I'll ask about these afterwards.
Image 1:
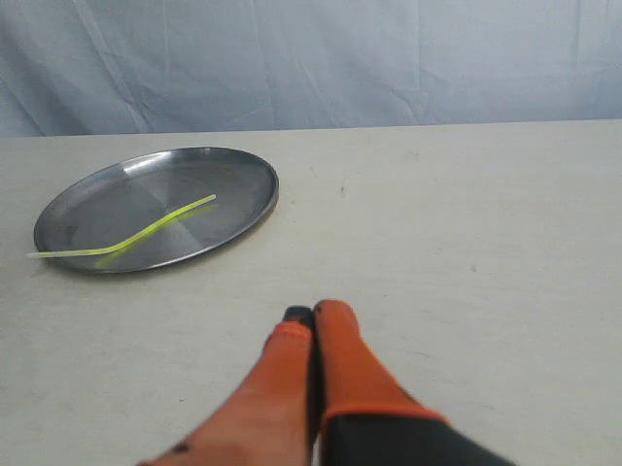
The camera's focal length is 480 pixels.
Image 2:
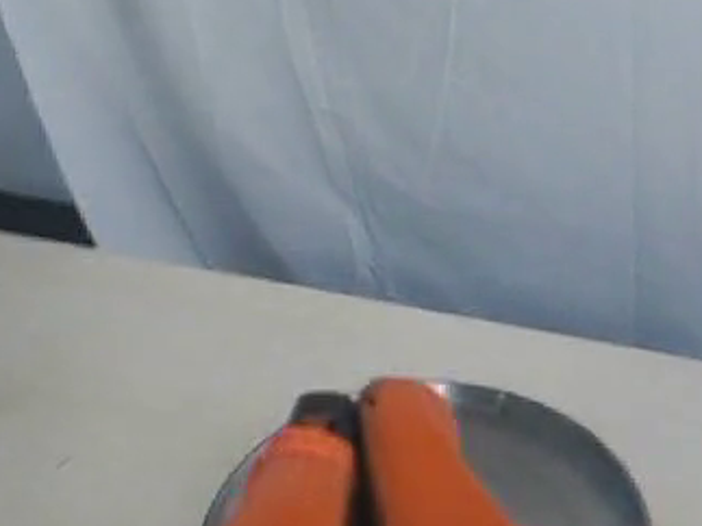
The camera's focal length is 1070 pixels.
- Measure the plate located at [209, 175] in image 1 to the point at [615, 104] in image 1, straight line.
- around 60.9 centimetres
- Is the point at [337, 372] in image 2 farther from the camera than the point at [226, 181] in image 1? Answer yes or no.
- yes
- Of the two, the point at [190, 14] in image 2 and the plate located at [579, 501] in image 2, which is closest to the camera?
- the plate located at [579, 501] in image 2
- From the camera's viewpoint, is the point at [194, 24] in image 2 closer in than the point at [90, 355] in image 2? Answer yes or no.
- no
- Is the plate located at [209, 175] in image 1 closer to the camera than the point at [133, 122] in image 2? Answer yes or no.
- yes
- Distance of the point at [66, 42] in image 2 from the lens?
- around 106.0 centimetres
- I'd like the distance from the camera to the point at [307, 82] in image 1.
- around 80.7 centimetres
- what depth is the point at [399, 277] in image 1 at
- around 41.6 centimetres
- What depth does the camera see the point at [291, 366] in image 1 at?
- around 8.6 centimetres
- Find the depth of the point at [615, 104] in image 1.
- around 72.5 centimetres
